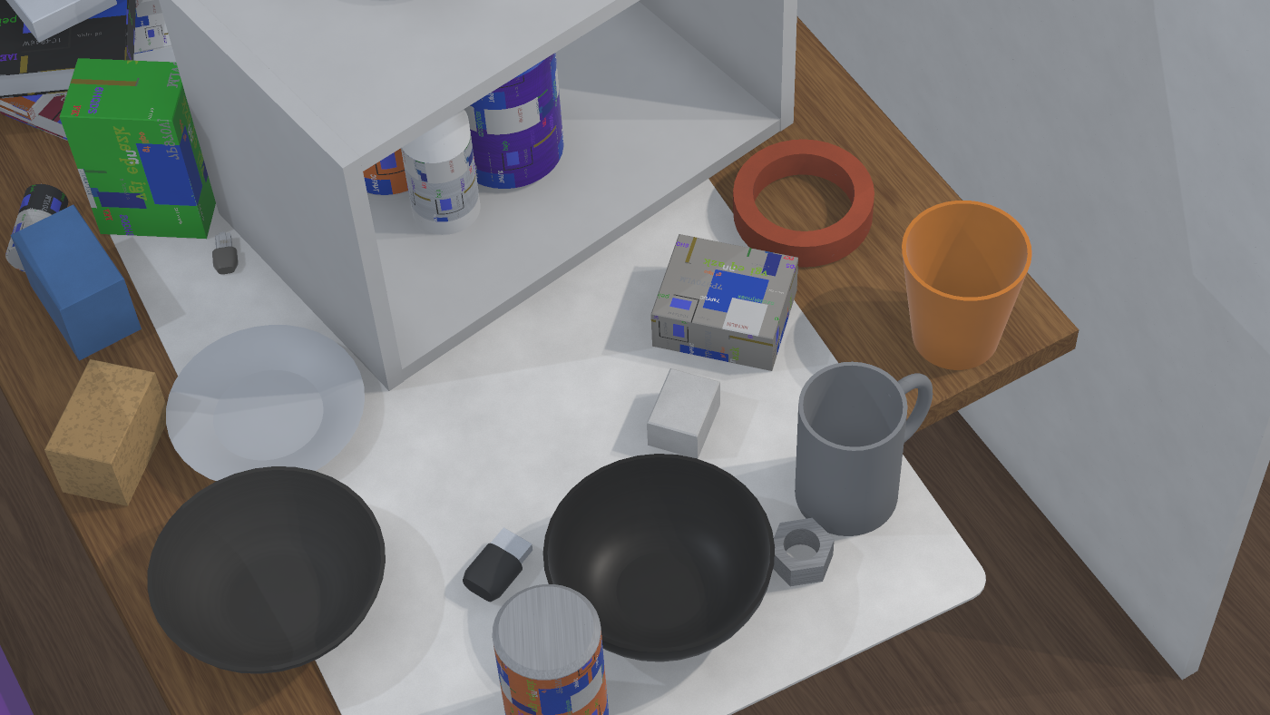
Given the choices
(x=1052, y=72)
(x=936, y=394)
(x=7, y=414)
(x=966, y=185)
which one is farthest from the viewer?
(x=7, y=414)

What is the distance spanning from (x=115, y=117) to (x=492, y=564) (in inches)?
16.73

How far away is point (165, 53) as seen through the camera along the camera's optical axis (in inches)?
70.44

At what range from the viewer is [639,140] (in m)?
1.76

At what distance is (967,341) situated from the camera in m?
1.60

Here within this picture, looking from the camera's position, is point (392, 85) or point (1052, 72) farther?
point (1052, 72)

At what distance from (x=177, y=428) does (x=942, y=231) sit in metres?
0.56

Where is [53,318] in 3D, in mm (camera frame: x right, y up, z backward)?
(-429, 29, -1684)

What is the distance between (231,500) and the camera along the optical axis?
1.55 m

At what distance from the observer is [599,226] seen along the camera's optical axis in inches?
67.20

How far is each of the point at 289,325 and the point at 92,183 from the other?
181mm

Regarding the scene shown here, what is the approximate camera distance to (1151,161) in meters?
1.93

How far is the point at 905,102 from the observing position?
2298mm

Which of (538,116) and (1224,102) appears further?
(1224,102)

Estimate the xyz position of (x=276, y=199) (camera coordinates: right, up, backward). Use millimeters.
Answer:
(-252, 111, -1600)

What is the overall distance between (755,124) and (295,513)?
47.8 centimetres

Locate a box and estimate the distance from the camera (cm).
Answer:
(107, 432), 156.4 cm

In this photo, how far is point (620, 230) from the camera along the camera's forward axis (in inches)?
67.39
